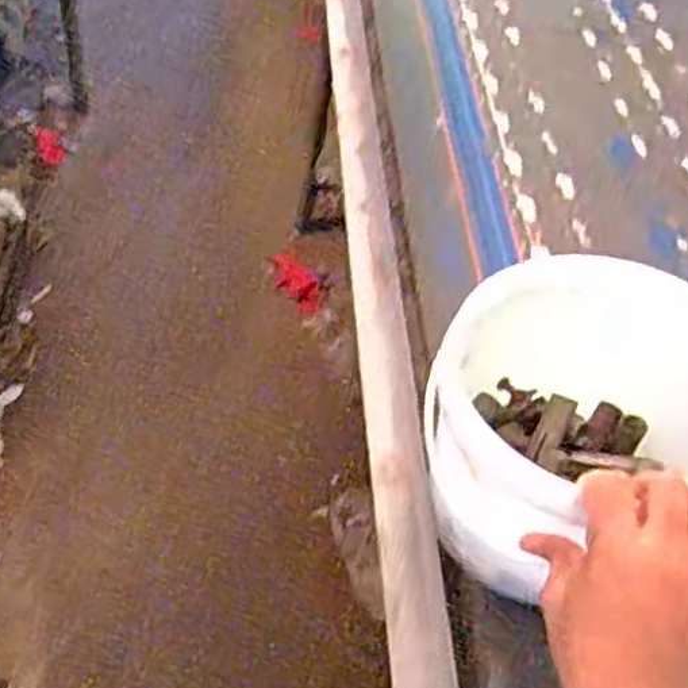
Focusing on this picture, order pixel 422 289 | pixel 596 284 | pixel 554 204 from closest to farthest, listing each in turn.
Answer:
1. pixel 596 284
2. pixel 422 289
3. pixel 554 204

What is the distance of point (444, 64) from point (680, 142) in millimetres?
304

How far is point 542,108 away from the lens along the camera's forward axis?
42.20 inches

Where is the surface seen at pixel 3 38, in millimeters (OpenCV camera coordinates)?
(-1050, -943, 2361)

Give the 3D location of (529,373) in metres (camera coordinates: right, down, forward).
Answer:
(0.148, 0.025, 0.703)

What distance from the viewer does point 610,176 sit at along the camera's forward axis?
0.999m

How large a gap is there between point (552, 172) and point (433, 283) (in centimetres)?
23.3

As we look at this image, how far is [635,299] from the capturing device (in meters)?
0.636

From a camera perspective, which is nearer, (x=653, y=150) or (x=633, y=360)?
(x=633, y=360)

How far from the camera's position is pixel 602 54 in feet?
3.849

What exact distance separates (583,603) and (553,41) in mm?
922

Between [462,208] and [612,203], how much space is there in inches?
6.59

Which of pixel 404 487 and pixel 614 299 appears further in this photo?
pixel 404 487

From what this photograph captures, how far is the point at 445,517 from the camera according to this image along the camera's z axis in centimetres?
63.7

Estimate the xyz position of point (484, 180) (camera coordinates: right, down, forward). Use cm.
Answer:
(15.4, -18.6, 96.7)

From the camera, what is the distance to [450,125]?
103.2 cm

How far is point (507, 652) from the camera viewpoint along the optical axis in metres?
0.613

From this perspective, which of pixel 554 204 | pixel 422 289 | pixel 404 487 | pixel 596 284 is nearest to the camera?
pixel 596 284

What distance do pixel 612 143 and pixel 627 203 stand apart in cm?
10.3

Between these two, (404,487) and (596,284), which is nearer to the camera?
(596,284)

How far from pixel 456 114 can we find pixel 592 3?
383 millimetres

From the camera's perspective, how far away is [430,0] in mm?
1216

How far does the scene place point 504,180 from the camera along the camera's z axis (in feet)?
3.187
